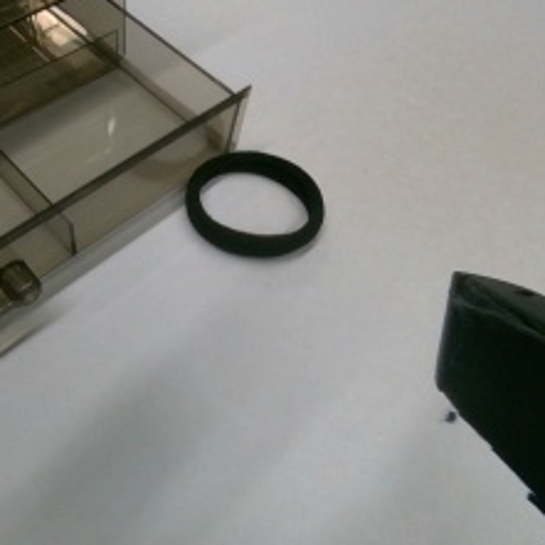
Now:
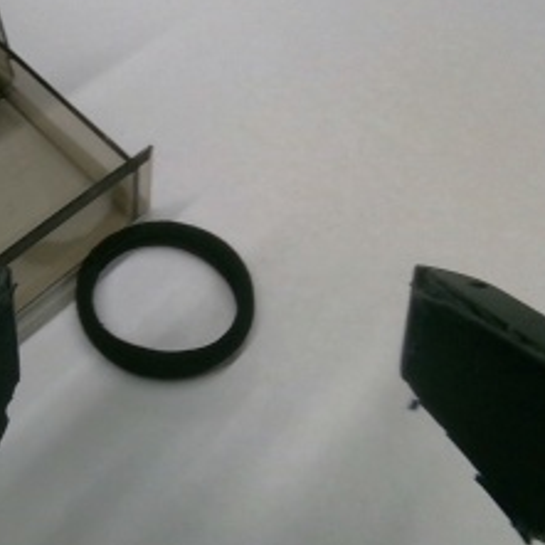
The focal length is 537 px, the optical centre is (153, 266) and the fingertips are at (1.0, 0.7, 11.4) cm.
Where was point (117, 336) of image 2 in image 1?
[218, 226]
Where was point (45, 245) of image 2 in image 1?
[154, 164]
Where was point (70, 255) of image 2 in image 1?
[181, 173]
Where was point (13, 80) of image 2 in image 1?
[125, 54]
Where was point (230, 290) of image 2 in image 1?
[303, 204]
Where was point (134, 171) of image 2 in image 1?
[236, 103]
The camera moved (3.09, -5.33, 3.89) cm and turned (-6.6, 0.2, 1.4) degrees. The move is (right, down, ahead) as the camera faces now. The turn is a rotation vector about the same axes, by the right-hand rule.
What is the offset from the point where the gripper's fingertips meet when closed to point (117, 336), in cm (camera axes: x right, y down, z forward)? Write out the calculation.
Same point in image 1: (218, 226)
Lens distortion: small
Corrected for the turn = (218, 226) rotated by (6.6, -0.2, -1.4) degrees = (215, 161)
Parallax in y = 161 − 336 = -175 px
Pixels from centre = 161 − 266 = -105 px
Depth = (focal length × move down − pixels from centre × move ahead) / parallax = (537 × (-5.33) − (-105) × 3.89) / (-175) = (-2862.21 − (-408.45)) / (-175) = -2453.76 / (-175) = 14.0 cm
Right of the camera = (x − centre x) × depth / focal length = (117 − 153) × 14.0 / 537 = -0.9 cm
Down from the camera = (y − centre y) × depth / focal length = (336 − 266) × 14.0 / 537 = 1.8 cm
Offset = (right, down, depth) − fingertips = (-0.9, 1.8, 14.0) − (1.0, 0.7, 11.4) = (-1.9, 1.1, 2.6) cm
Between the fingers? no
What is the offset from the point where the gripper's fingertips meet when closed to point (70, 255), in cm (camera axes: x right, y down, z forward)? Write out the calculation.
Same point in image 1: (181, 173)
Lens distortion: small
Corrected for the turn = (181, 173) rotated by (6.6, -0.2, -1.4) degrees = (177, 107)
Parallax in y = 107 − 255 = -148 px
Pixels from centre = 107 − 266 = -159 px
Depth = (focal length × move down − pixels from centre × move ahead) / parallax = (537 × (-5.33) − (-159) × 3.89) / (-148) = (-2862.21 − (-618.51)) / (-148) = -2243.7 / (-148) = 15.2 cm
Right of the camera = (x − centre x) × depth / focal length = (70 − 153) × 15.2 / 537 = -2.3 cm
Down from the camera = (y − centre y) × depth / focal length = (255 − 266) × 15.2 / 537 = -0.3 cm
Offset = (right, down, depth) − fingertips = (-2.3, -0.3, 15.2) − (1.0, 0.7, 11.4) = (-3.3, -1.0, 3.8) cm
Between the fingers? no
